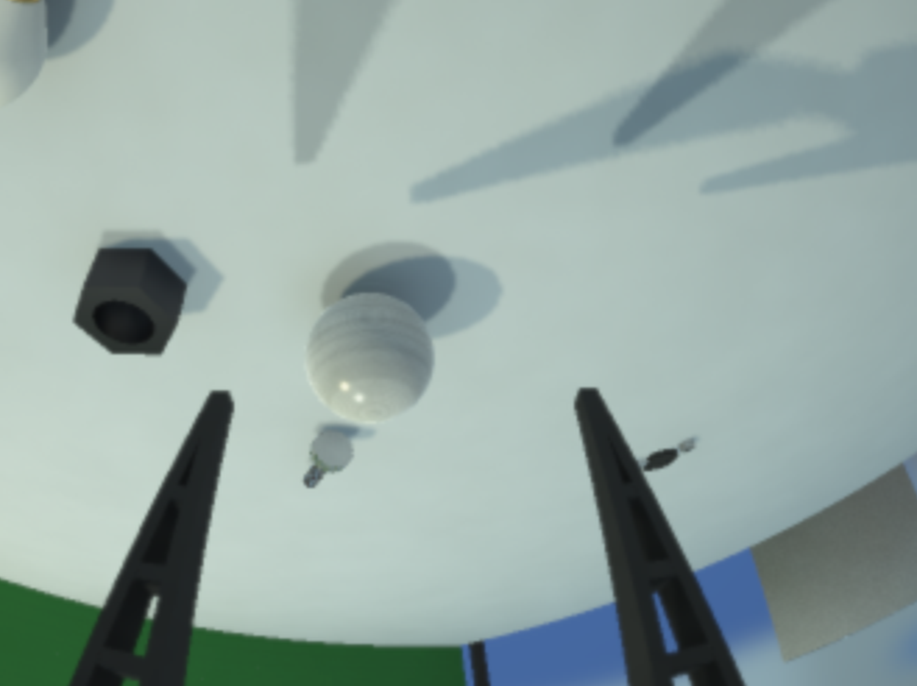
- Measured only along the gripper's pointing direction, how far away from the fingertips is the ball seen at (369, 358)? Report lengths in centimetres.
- Roughly 3.0 centimetres.
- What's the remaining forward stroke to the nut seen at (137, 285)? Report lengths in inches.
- Close to 1.5 inches.
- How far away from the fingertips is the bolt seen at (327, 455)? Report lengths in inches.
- 5.1 inches.
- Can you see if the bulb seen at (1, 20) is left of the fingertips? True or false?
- true
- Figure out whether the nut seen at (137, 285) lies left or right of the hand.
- Looks like left.
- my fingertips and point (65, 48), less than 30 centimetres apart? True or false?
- true
